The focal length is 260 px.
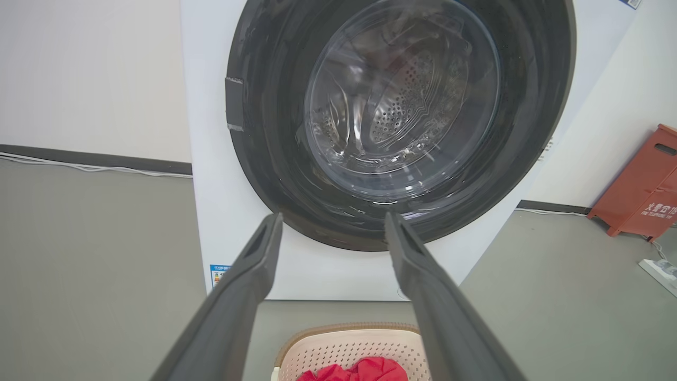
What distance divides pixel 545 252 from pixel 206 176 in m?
1.13

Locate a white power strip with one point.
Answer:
[658, 270]

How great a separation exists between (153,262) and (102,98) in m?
0.65

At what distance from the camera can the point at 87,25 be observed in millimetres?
745

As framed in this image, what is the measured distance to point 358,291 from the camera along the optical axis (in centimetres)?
62.7

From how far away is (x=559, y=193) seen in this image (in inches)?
43.90

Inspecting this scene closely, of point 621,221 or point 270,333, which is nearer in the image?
point 270,333

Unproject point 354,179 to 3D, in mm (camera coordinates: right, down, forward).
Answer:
(31, -9, 454)

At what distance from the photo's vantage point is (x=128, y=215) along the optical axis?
0.78 m

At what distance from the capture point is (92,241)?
672mm

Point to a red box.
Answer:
(642, 184)

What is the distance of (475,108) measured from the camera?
42.0 cm

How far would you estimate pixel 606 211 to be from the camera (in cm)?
111.0

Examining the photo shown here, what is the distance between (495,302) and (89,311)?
3.248 feet

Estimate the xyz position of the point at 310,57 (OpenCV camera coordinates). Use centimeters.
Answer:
(-3.3, -15.9, 32.1)

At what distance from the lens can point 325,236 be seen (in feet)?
1.54

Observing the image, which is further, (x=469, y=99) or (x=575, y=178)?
(x=575, y=178)

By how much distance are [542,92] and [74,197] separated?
124.3cm

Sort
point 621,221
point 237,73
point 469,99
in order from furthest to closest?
1. point 621,221
2. point 469,99
3. point 237,73
